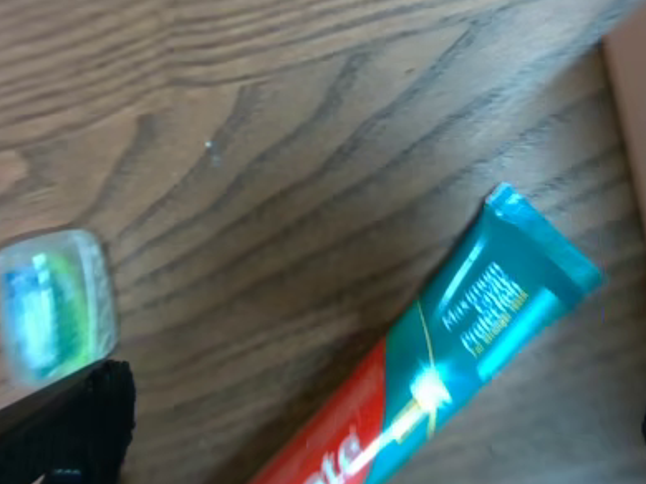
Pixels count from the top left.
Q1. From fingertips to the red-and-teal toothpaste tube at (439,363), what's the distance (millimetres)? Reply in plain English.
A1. Distance from the fingertips to the red-and-teal toothpaste tube at (439,363): 40 mm.

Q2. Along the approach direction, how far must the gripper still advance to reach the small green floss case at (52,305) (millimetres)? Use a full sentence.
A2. Ignoring sideways offset, the small green floss case at (52,305) is ahead of the fingertips along the gripper's axis by 39 mm.

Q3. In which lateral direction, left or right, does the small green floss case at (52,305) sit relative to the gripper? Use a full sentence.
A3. Compared with the jaws, the small green floss case at (52,305) is off to the left.

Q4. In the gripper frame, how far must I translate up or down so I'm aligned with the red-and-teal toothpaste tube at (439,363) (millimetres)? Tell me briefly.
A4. You'd move 22 mm down.

